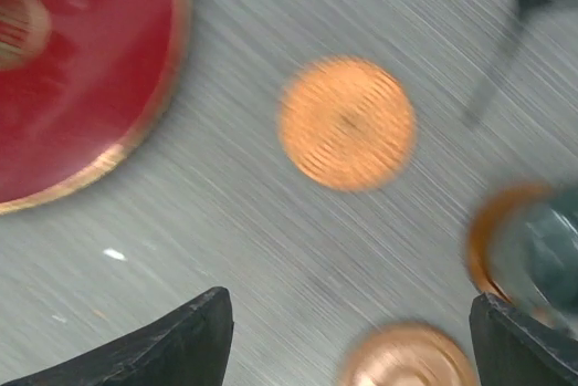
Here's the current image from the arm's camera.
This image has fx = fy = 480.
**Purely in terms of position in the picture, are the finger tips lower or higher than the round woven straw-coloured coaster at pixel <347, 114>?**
lower

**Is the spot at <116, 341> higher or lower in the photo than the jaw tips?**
lower

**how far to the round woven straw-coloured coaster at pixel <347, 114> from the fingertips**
26.3 centimeters

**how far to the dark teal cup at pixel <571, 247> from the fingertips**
28.4 centimeters

